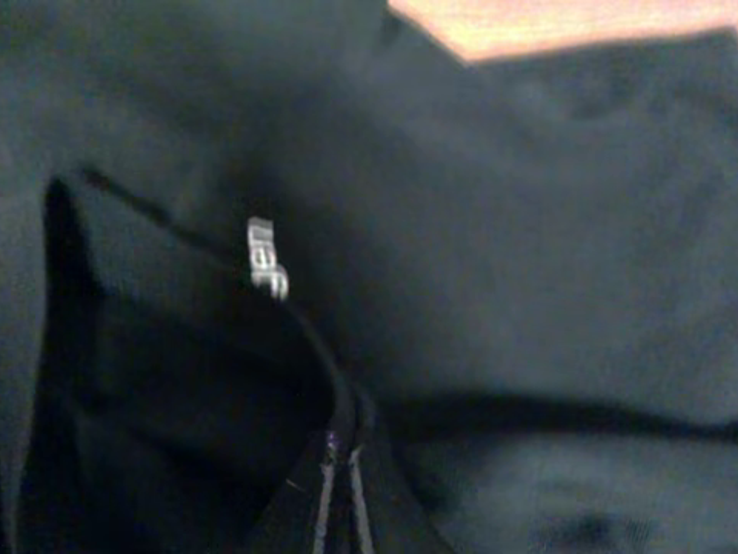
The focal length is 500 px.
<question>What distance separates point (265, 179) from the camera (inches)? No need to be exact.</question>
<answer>Looks like 7 inches.</answer>
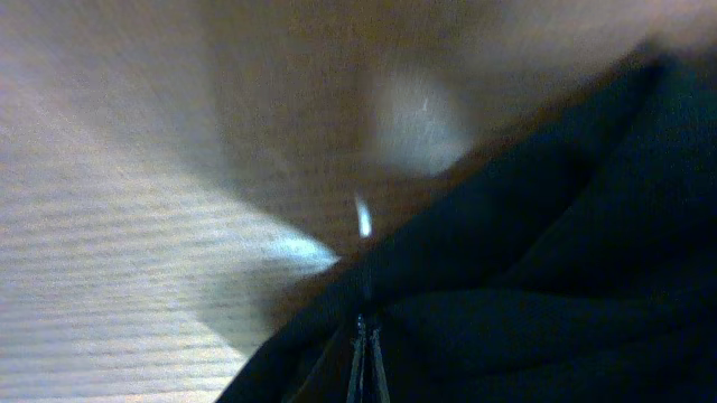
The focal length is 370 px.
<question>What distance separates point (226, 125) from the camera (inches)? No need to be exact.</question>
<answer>Looks like 4 inches.</answer>
